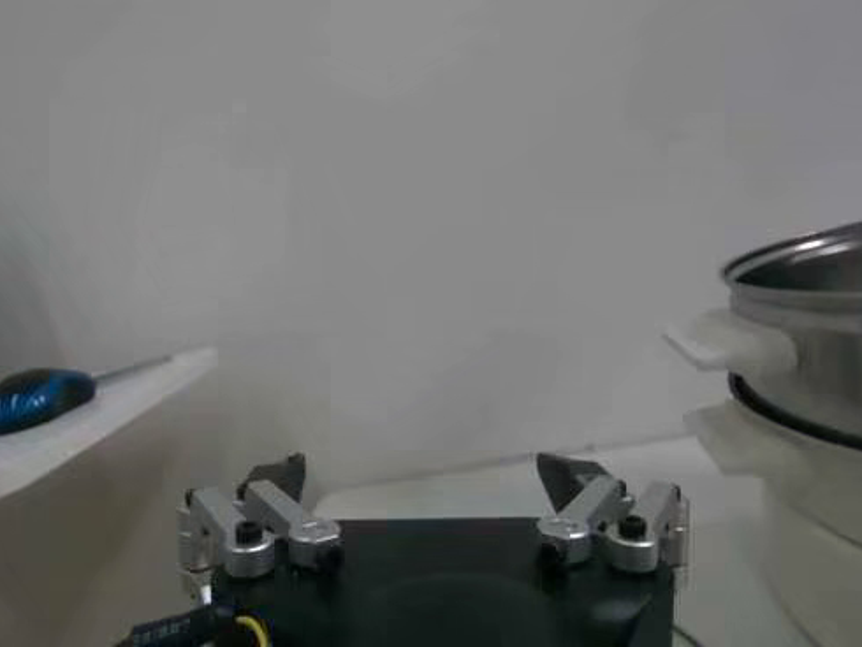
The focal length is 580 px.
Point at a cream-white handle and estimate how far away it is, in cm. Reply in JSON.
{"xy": [722, 341], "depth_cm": 30.8}
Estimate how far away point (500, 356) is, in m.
0.659
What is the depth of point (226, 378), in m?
0.712
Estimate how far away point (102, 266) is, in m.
0.706
